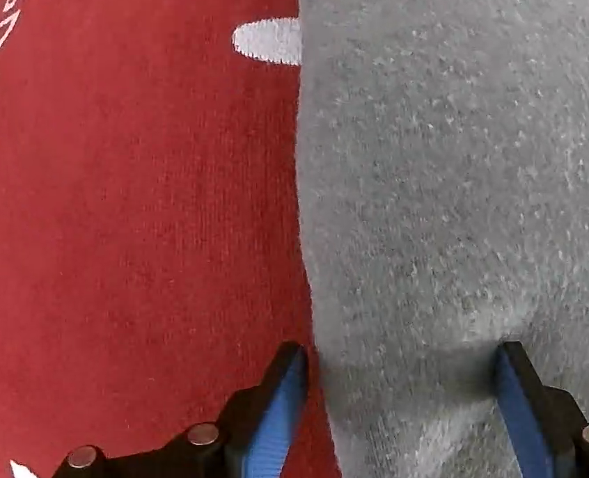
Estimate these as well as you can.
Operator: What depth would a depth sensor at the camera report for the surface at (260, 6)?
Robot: 6.5 inches.
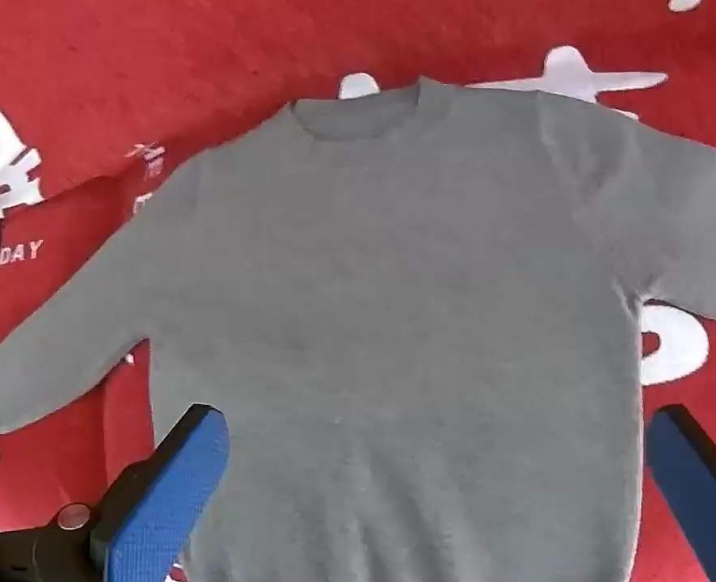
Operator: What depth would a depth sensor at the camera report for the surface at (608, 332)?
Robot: 8.9 inches.
